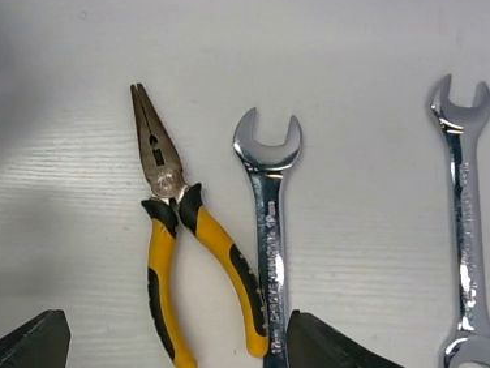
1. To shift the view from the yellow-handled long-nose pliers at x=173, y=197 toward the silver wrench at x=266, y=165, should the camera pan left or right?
right
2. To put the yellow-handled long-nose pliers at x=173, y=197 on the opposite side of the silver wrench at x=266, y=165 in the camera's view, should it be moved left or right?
right
